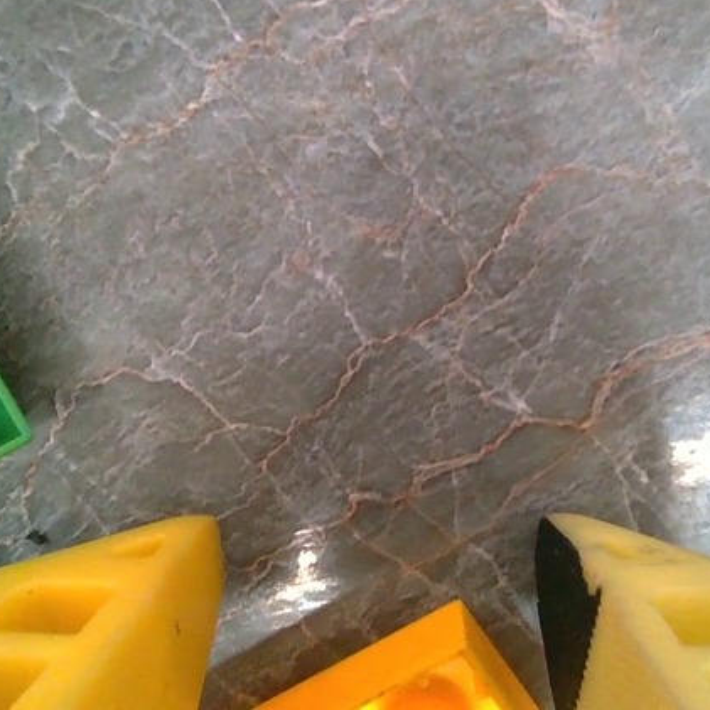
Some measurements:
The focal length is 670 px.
The Euclidean distance from the gripper fingertips to the orange-yellow plastic brick near 441,663 is 1.7 cm.
